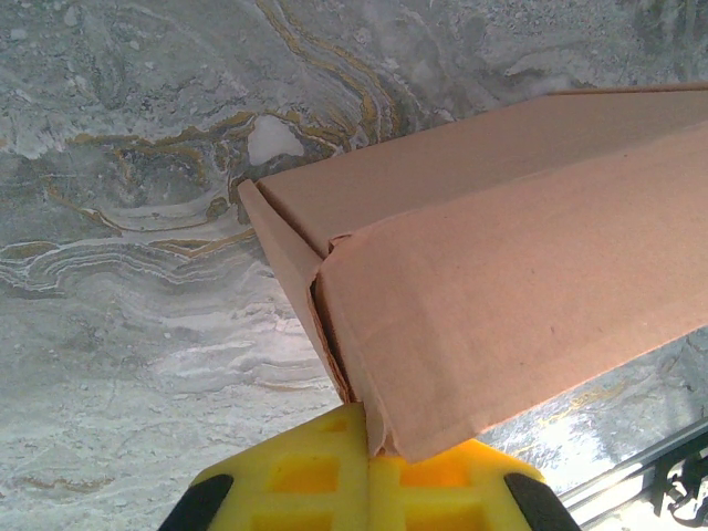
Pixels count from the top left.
According to the wrist camera, the cardboard seen at [472, 266] sits relative to the claw's center line at 4 cm up.
The TCP must translate sideways to align with the cardboard seen at [472, 266], by 2 cm to the right.
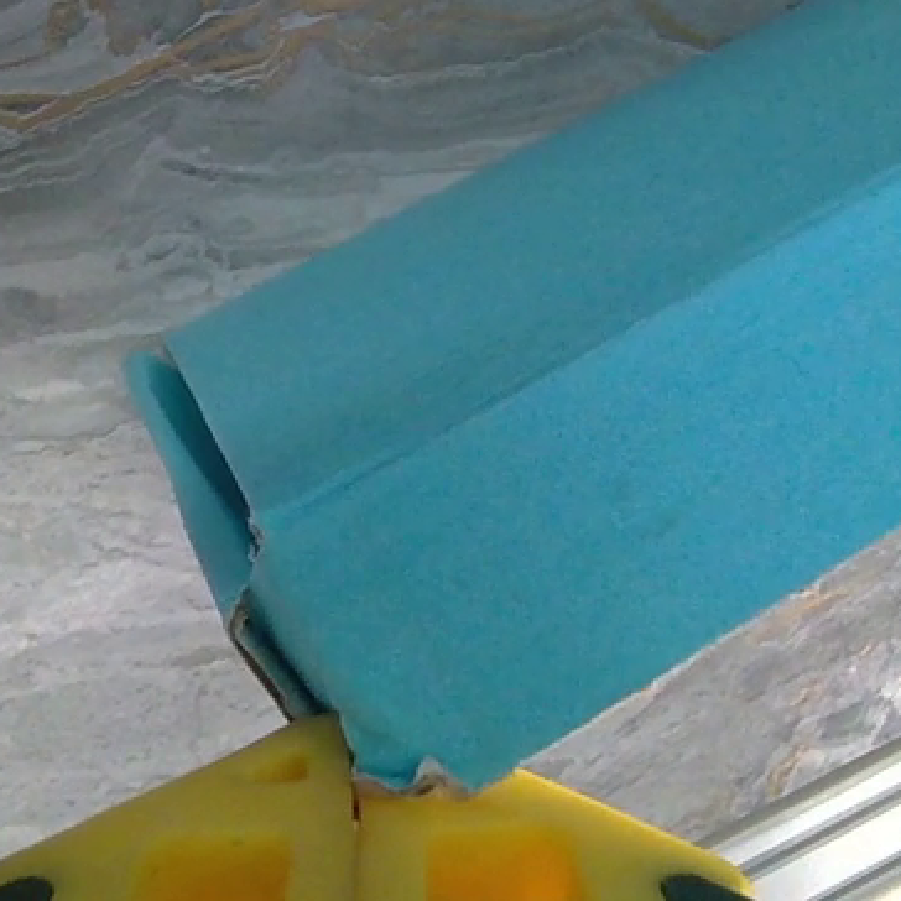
According to the wrist camera, the paper box seen at [530, 436] sits relative to the claw's center line at 3 cm up.
